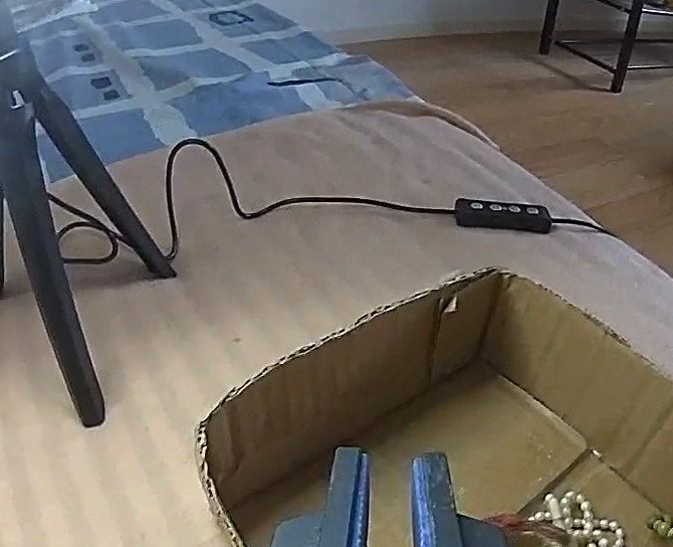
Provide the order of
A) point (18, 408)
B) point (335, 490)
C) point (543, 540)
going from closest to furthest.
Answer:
point (335, 490) < point (543, 540) < point (18, 408)

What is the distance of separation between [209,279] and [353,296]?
0.089 meters

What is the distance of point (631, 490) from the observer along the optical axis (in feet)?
0.822

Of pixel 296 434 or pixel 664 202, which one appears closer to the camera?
pixel 296 434

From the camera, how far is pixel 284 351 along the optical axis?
1.074 ft

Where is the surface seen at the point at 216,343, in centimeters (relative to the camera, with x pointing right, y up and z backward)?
(-6.6, -3.7, -33.2)

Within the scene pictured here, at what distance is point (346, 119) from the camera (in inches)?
21.57

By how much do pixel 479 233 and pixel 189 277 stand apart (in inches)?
7.77

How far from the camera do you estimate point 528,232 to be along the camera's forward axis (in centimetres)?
42.8

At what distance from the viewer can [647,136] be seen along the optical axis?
139.2 centimetres

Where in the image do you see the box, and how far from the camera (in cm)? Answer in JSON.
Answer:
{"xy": [596, 332], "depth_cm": 25.3}

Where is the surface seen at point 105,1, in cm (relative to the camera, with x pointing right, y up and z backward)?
(-42.8, 50.0, -100.5)

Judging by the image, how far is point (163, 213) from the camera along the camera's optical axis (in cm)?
43.0

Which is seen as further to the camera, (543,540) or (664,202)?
(664,202)

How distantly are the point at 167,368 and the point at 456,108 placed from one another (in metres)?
1.249

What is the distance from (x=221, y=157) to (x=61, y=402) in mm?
256

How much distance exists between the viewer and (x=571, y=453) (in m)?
0.265

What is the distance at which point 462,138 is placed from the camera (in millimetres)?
541
